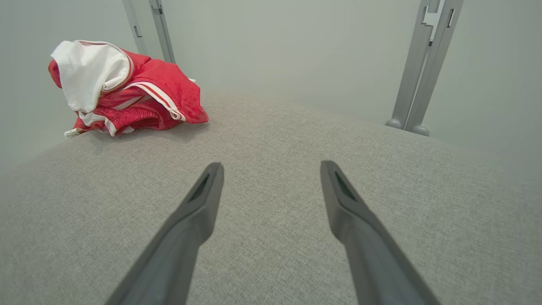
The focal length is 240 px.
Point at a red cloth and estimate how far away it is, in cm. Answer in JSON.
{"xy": [131, 111], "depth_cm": 35.9}
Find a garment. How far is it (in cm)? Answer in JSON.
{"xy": [129, 91], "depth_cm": 34.2}
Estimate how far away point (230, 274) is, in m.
0.188
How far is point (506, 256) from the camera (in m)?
0.179
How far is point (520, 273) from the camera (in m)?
0.168
